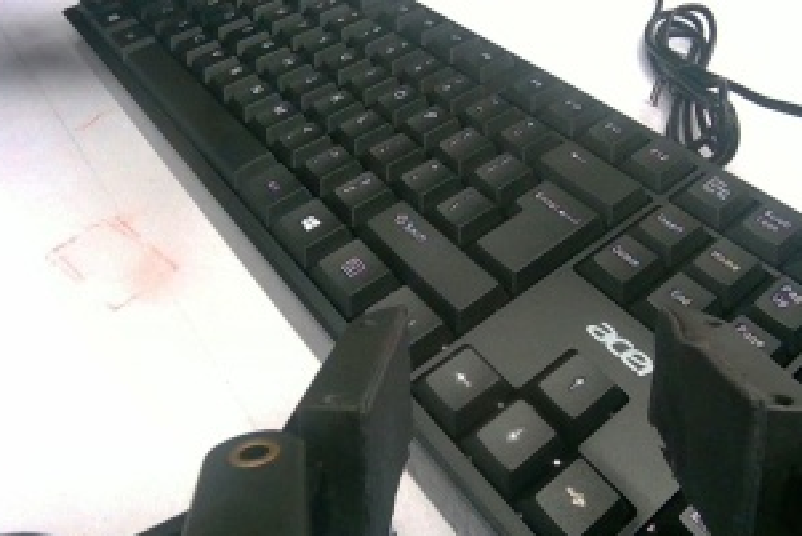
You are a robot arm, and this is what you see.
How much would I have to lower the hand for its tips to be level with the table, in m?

The drop is 0.044 m.

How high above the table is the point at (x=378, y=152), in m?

It's 0.022 m up.

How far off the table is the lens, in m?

It's 0.136 m up.

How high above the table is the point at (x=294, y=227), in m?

Its height is 0.019 m.

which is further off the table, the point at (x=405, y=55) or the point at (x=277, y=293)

The point at (x=405, y=55) is higher.

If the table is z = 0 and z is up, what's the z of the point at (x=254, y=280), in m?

It's 0.000 m up.

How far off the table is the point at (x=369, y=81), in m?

It's 0.022 m up.

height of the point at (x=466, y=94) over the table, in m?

It's 0.023 m up.

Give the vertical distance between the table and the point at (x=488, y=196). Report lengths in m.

Its height is 0.019 m.

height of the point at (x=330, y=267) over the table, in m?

Its height is 0.020 m.

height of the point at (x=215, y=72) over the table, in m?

It's 0.019 m up.

